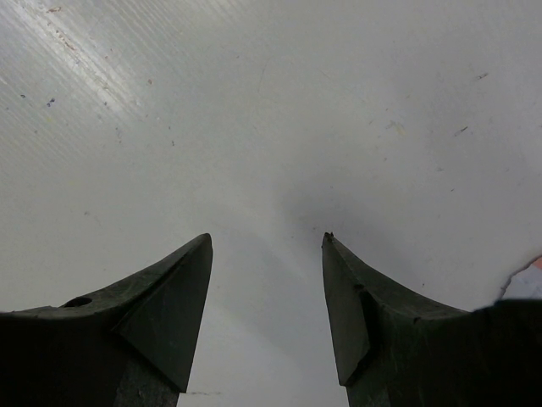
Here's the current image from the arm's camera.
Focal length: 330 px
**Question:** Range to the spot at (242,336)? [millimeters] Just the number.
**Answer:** 276

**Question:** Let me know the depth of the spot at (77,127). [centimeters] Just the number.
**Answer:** 21.2

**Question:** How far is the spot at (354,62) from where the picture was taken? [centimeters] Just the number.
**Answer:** 21.0

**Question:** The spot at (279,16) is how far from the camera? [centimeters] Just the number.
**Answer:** 19.9

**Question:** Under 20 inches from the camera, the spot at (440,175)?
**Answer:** yep

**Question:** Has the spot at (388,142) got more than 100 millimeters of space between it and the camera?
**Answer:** yep

